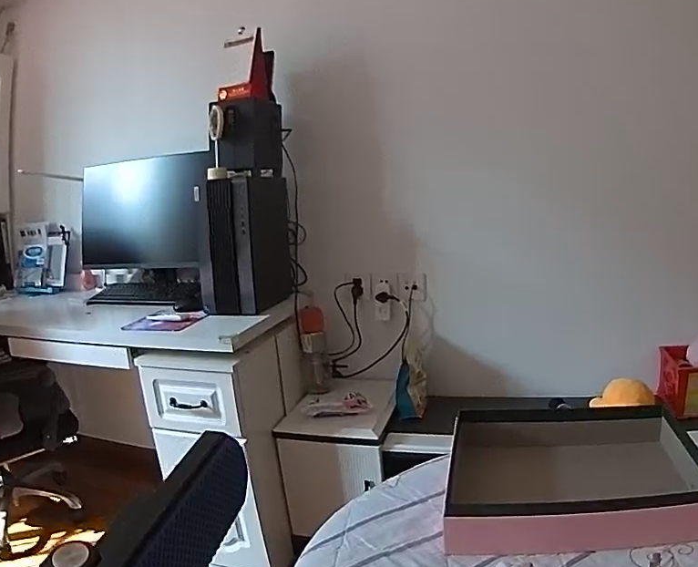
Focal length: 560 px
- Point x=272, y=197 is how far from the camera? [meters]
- 1.62 m
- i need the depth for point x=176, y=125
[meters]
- 1.89 m
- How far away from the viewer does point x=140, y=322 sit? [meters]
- 1.50 m
